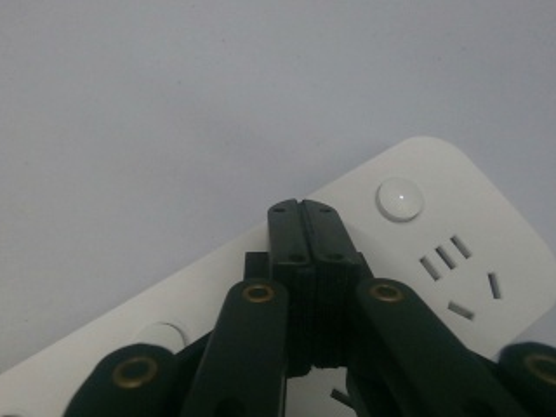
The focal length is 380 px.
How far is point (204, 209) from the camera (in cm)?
14.6
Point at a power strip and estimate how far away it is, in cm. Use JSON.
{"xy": [489, 233], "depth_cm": 11.4}
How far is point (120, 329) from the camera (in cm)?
8.5
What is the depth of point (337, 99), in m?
0.168
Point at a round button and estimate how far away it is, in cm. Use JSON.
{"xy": [400, 198], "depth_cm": 11.6}
